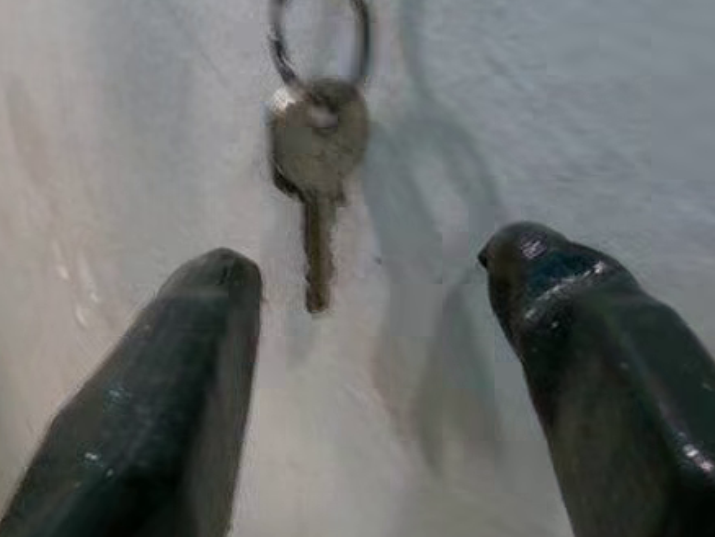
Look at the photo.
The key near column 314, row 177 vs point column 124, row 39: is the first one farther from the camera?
no

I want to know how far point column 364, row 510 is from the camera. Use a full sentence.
Point column 364, row 510 is at a depth of 0.173 metres.

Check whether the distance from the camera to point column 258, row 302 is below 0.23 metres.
yes

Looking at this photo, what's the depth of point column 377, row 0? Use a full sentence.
Relative to the camera, point column 377, row 0 sits at a depth of 0.113 metres.

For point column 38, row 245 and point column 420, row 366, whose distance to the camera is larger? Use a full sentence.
Measured from the camera, the farther of point column 38, row 245 and point column 420, row 366 is point column 38, row 245.

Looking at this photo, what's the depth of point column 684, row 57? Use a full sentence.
Point column 684, row 57 is at a depth of 0.080 metres.

